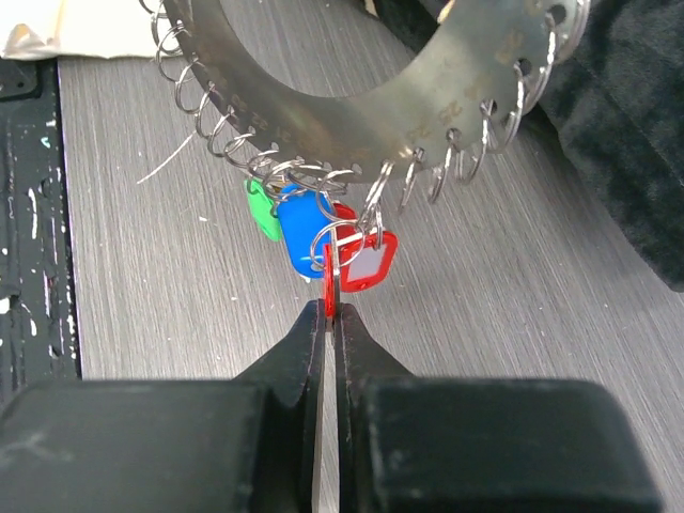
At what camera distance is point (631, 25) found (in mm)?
261

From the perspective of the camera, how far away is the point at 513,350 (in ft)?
1.133

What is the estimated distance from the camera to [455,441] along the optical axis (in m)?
0.031

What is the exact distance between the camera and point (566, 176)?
39.8 centimetres

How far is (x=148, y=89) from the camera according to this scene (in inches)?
16.34

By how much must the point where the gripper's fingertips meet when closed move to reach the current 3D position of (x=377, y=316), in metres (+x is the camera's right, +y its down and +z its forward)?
(0.037, 0.028, 0.201)

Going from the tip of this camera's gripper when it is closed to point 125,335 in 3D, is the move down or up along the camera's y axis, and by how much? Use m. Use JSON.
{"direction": "down", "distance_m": 0.042}

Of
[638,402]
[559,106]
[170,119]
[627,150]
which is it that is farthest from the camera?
[170,119]

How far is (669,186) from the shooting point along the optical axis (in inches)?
10.26

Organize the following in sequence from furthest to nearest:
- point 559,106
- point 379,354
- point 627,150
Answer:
point 559,106
point 627,150
point 379,354

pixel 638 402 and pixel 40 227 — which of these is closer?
pixel 638 402

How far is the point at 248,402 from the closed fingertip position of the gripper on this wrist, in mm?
108

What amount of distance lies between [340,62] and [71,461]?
458mm

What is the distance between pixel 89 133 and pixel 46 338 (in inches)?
7.67

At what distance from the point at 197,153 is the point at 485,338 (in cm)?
30.8

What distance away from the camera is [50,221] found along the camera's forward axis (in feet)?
1.208

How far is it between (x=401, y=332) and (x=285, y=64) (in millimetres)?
293

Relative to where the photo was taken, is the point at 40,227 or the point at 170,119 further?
the point at 170,119

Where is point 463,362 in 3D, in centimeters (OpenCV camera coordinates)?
(10.3, 8.3, 34.1)

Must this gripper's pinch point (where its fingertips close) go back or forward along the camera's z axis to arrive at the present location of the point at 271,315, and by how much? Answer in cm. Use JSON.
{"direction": "forward", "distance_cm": 19.9}

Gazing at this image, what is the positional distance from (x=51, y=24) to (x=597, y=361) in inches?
22.73

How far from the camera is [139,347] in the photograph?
337 millimetres

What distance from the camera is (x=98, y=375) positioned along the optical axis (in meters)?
0.330

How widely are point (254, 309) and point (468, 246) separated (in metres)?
0.194

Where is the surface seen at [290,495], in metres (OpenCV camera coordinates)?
(-0.008, 0.039, 0.070)

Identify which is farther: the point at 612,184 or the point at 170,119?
the point at 170,119

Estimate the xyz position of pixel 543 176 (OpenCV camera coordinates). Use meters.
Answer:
(0.197, -0.080, 0.397)
